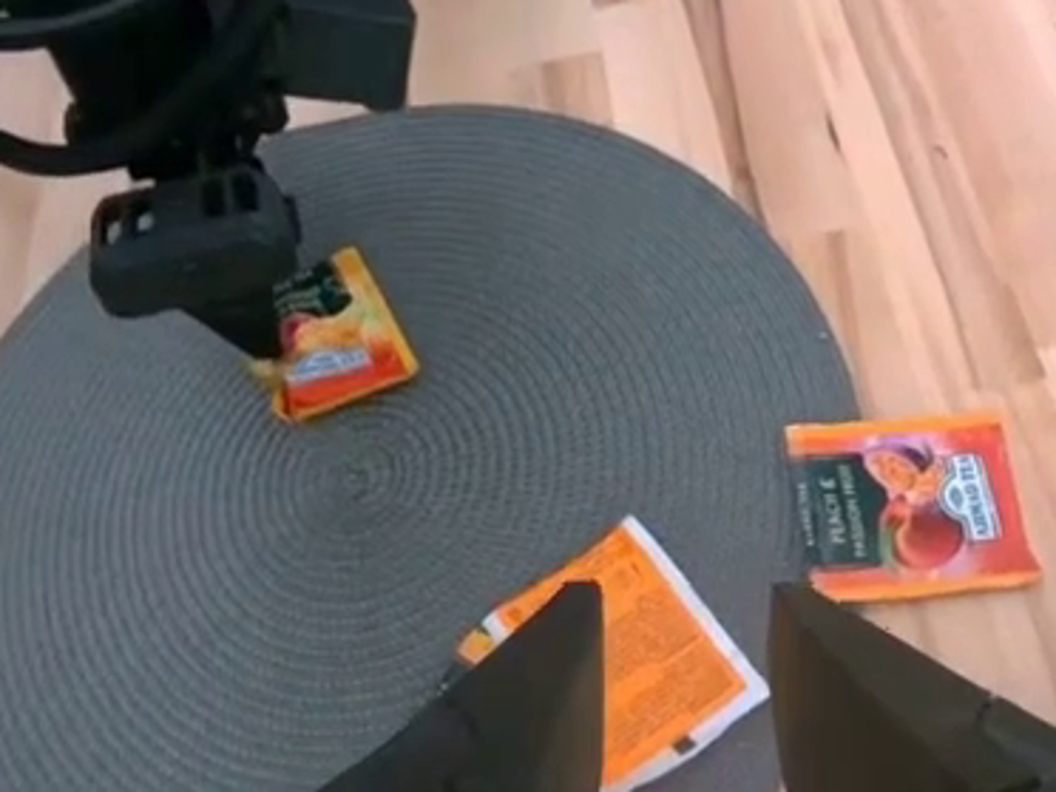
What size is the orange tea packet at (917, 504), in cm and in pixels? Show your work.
True size: about 7.3 cm
Edge pixels: (801, 518), (1013, 494)
Apparent size = sqrt((1013 - 801)^2 + (518 - 494)^2) = 213 px
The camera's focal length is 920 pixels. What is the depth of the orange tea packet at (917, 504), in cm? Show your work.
Distance from the camera = focal length * true size / apparent size = 920 * 7.3 / 213 = 31.5 cm
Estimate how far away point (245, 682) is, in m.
0.322
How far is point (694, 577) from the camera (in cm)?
31.7
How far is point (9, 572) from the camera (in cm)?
35.2
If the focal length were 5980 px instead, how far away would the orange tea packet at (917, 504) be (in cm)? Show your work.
Distance from the camera = focal length * true size / apparent size = 5980 * 7.3 / 213 = 204.9 cm
